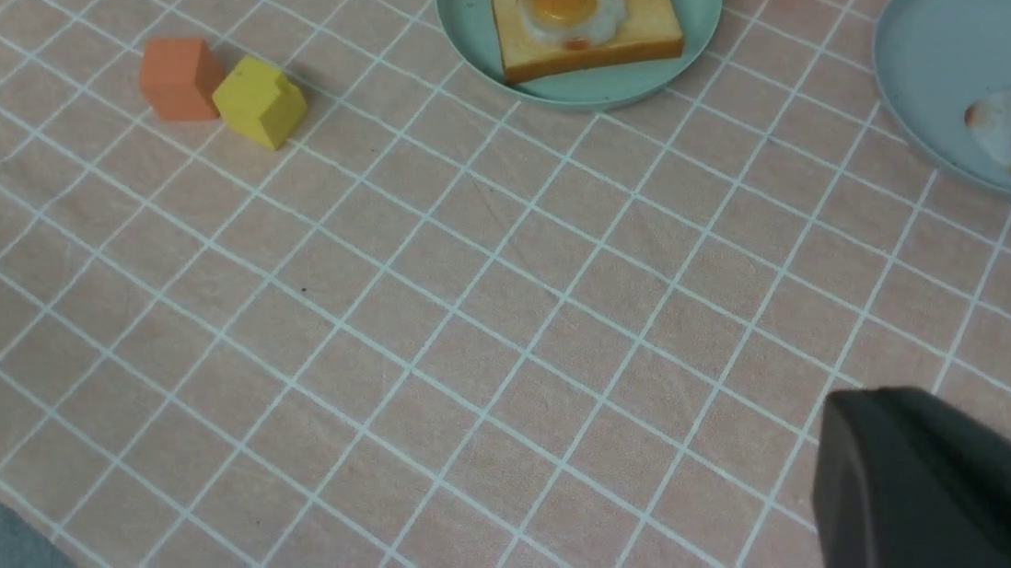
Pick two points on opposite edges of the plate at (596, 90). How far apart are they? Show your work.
True span ≈ 18.7 cm
Edges: (437, 8), (721, 8)
Span in the image = 721 - 437 = 284 px
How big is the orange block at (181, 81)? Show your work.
True span ≈ 5.0 cm
Edges: (181, 38), (181, 121)
Span in the image = 121 - 38 = 83 px
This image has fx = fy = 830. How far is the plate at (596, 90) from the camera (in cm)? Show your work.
Distance = focal length × true span / span in the image = 830 × 18.7 / 284 = 54.7 cm
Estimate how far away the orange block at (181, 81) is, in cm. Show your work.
Distance = focal length × true span / span in the image = 830 × 5.0 / 83 = 50.0 cm
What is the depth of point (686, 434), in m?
0.434
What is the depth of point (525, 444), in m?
0.432
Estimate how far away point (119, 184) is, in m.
0.508
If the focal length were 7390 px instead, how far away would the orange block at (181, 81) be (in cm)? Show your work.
Distance = focal length × true span / span in the image = 7390 × 5.0 / 83 = 445.2 cm
